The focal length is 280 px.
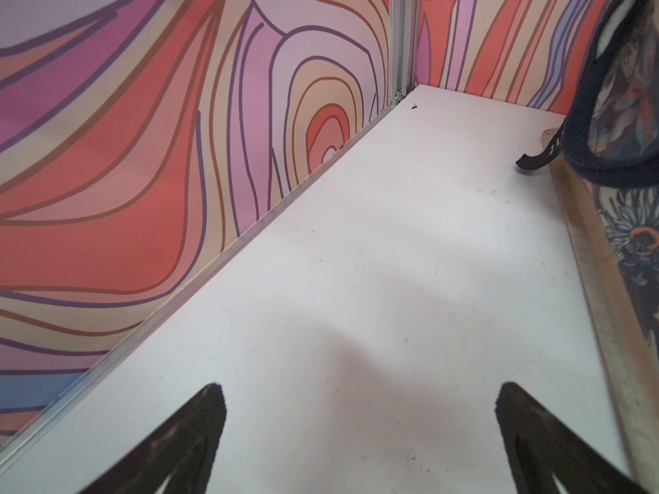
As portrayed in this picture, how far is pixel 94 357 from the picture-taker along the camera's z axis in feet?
0.829

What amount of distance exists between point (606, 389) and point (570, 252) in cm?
10.3

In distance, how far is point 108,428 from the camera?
0.195 metres

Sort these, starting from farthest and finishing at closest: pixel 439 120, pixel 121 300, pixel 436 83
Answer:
pixel 436 83 > pixel 439 120 > pixel 121 300

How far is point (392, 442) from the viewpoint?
0.160 meters

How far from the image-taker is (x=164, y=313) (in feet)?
0.895

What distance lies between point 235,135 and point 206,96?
0.132 feet

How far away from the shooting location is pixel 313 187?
0.309 meters

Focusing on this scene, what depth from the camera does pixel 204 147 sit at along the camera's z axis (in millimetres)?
261

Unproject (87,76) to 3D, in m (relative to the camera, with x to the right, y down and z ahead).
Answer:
(-0.147, -0.098, 0.187)

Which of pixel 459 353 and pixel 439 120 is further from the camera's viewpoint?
pixel 439 120

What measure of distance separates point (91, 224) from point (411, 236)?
245mm

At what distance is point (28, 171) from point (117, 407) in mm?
146

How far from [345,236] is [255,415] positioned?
146 millimetres

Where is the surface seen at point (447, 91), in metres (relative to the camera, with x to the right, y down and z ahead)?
(0.179, -0.220, 0.406)

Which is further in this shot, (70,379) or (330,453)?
(70,379)

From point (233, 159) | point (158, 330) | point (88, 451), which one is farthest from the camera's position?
point (233, 159)

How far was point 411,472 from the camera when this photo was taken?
151mm

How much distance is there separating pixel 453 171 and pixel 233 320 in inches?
10.03

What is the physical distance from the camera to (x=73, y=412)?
206 millimetres

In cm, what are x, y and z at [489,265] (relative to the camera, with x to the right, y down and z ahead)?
(13.2, 1.4, 21.8)

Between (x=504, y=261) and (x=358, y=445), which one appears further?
(x=504, y=261)

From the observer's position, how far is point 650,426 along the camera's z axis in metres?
0.139
